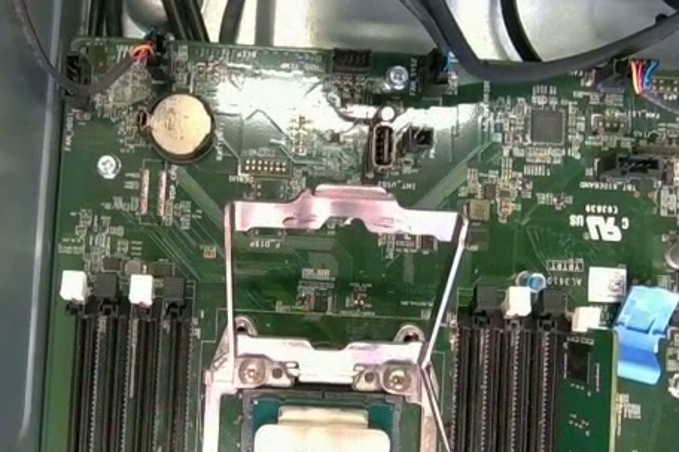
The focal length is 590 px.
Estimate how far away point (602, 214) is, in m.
0.199
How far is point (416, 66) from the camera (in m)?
0.200
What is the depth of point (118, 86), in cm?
19.7
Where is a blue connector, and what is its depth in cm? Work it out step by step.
Position in the image: (648, 307)
Opposite edges: (629, 378), (653, 287)
Span in the image = √((653 − 629)² + (378 − 287)²) = 94 px
Actual span ≈ 3.0 cm
Depth = focal length × actual span ÷ span in the image = 590 × 3.0 ÷ 94 = 18.8 cm
